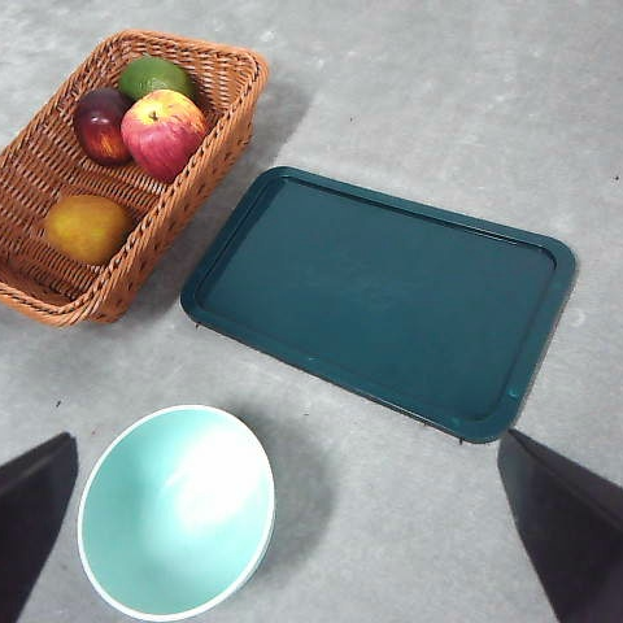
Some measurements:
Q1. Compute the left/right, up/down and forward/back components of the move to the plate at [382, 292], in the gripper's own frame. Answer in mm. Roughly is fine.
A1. The fingertips will meet the plate at [382, 292] after a gripper-frame move of 70 mm right, 74 mm down and 309 mm forward.

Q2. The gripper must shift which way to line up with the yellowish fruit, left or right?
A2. For the yellowish fruit, it's left.

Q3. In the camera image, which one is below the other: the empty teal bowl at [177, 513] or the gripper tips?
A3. The empty teal bowl at [177, 513] appears below the gripper tips in the camera image.

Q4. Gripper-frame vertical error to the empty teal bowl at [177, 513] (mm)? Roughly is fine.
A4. The up/down offset of the empty teal bowl at [177, 513] from the tool axis, in the tool frame, is 200 mm down.

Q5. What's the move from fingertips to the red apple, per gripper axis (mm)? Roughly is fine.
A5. Roughly 101 mm left, 36 mm up and 394 mm forward.

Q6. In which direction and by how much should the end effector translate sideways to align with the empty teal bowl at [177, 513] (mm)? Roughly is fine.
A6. For the empty teal bowl: 75 mm left.

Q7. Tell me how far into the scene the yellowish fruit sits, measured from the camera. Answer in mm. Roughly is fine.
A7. Somewhere near 481 mm.

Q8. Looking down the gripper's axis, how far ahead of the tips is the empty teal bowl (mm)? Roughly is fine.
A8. About 216 mm, forward only.

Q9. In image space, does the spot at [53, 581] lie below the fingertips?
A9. Yes.

